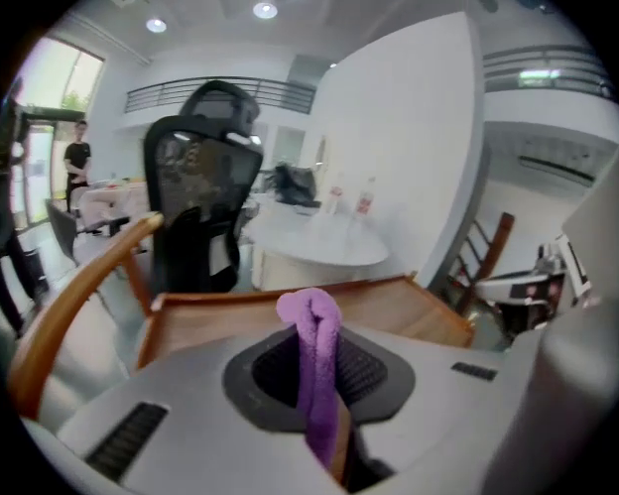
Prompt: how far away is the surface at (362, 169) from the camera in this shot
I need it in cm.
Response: approximately 90.3 cm

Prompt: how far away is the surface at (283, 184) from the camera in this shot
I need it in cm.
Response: approximately 78.3 cm

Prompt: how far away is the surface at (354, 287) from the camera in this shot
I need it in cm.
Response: approximately 35.3 cm

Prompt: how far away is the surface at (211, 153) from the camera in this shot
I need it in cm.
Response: approximately 35.3 cm

